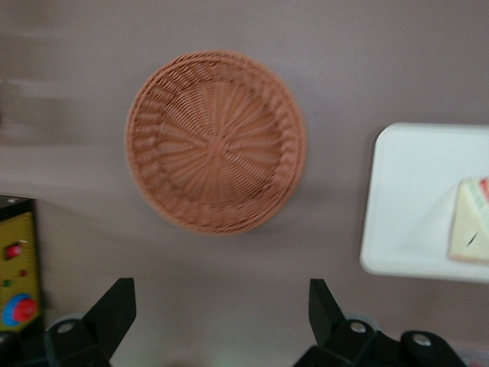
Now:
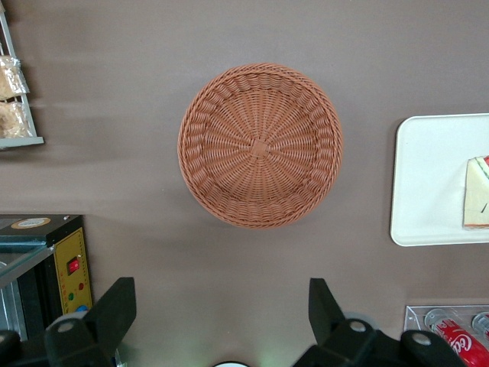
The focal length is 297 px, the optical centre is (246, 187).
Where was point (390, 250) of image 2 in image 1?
[360, 275]
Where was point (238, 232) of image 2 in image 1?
[192, 234]
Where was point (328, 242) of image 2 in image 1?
[290, 258]
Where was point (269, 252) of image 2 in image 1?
[224, 261]
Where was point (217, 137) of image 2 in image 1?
[172, 129]
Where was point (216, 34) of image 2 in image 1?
[179, 17]
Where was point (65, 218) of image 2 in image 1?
[11, 200]
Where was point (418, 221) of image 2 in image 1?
[394, 245]
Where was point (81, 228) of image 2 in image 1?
[29, 213]
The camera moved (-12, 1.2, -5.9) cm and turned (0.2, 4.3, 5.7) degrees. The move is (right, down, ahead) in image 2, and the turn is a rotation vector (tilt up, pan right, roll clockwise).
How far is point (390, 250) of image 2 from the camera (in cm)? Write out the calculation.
Same point in image 1: (360, 275)
Lens distortion: small
With the camera's turn undone = (360, 275) rotated by (-0.2, -4.3, -5.7) degrees = (343, 263)
Disparity in x = 343 − 390 = -47 px
Pixels from centre = 343 − 246 = 97 px
Depth = (focal length × move right − pixels from centre × move ahead) ÷ disparity = (297 × (-12) − 97 × (-5.9)) ÷ (-47) = (-3564 − (-572.3)) ÷ (-47) = -2991.7 ÷ (-47) = 63.7 cm
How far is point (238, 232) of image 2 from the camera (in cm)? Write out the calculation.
Same point in image 1: (192, 234)
Lens distortion: small
With the camera's turn undone = (192, 234) rotated by (-0.2, -4.3, -5.7) degrees = (174, 242)
Disparity in x = 174 − 238 = -64 px
Pixels from centre = 174 − 246 = -72 px
Depth = (focal length × move right − pixels from centre × move ahead) ÷ disparity = (297 × (-12) − (-72) × (-5.9)) ÷ (-64) = (-3564 − 424.8) ÷ (-64) = -3988.8 ÷ (-64) = 62.3 cm
